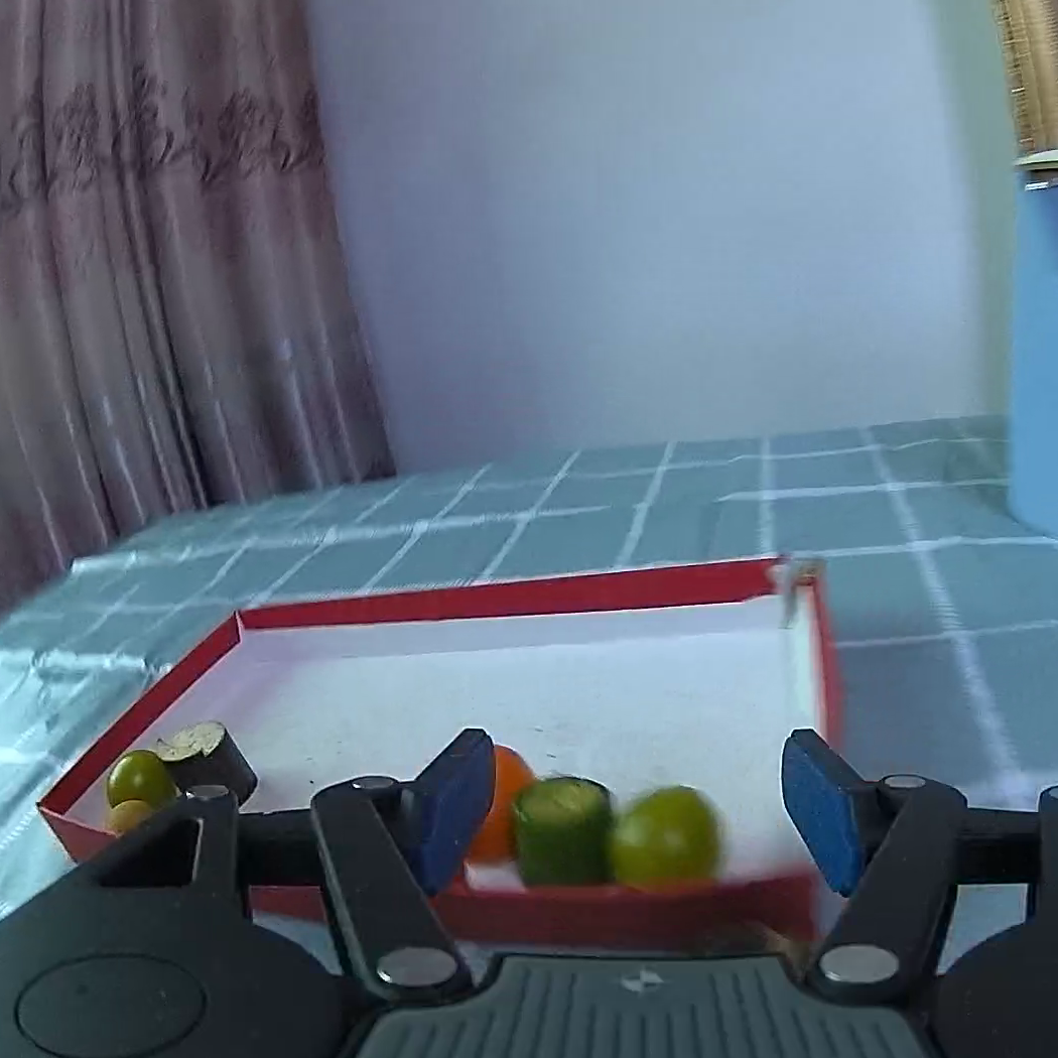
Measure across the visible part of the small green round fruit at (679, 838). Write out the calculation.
Actual size: about 3.2 cm
Edges: (611, 838), (721, 838)
Size in the image = 721 - 611 = 110 px
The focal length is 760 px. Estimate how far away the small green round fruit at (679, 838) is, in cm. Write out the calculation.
Distance from the camera = focal length * actual size / size in the image = 760 * 3.2 / 110 = 22.1 cm
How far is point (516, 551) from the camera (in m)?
0.513
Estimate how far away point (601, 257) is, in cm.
114.7
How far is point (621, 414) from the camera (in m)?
1.248
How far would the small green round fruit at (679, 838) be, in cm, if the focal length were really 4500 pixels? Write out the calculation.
Distance from the camera = focal length * actual size / size in the image = 4500 * 3.2 / 110 = 130.9 cm
